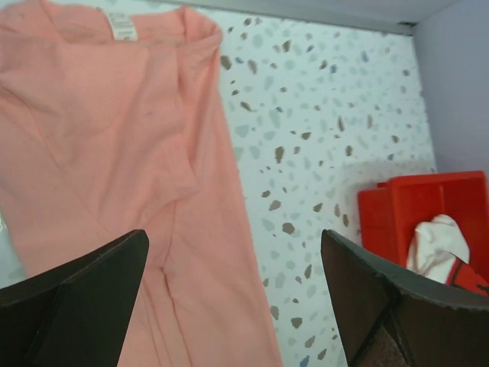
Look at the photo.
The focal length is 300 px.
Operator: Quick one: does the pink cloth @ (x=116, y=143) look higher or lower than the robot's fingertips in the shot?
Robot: higher
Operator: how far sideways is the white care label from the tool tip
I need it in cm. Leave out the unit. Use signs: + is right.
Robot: -12.6
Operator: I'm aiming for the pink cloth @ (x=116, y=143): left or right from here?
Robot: left
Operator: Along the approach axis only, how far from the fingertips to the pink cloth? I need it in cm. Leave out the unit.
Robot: 15.6
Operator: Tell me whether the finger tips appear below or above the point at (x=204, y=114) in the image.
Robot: below
